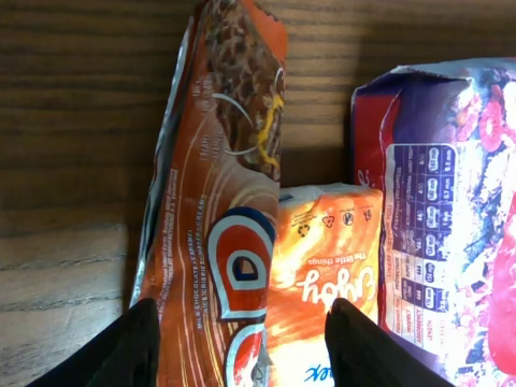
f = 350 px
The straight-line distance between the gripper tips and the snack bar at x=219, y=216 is 3 cm.
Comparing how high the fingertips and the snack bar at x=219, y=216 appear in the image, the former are lower.
